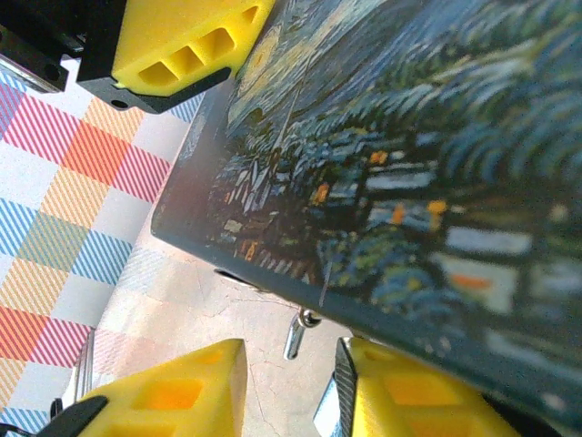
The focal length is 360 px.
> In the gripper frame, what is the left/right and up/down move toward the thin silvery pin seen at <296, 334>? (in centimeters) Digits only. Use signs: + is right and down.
[0.2, 4.3]
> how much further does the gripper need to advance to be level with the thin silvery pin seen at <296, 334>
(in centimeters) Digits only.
5.2
